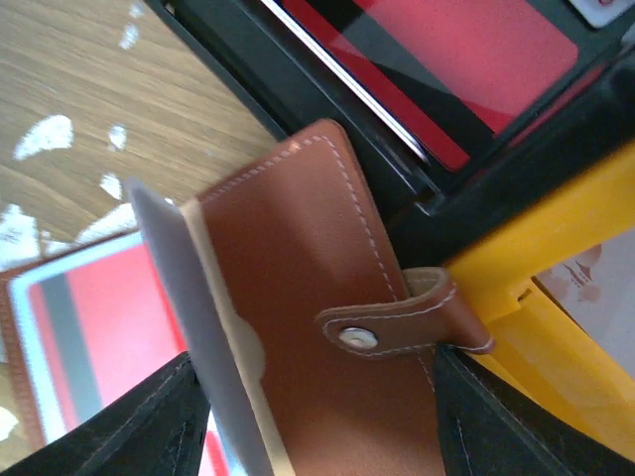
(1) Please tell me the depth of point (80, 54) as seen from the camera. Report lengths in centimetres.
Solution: Point (80, 54) sits about 15.2 cm away.
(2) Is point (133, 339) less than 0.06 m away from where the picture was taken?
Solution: No.
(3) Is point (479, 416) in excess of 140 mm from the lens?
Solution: No.
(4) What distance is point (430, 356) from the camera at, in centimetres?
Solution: Around 9.5 cm.
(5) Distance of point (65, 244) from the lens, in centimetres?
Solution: The camera is 15.1 cm from point (65, 244).
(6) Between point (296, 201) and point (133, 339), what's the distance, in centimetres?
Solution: 8.6 cm
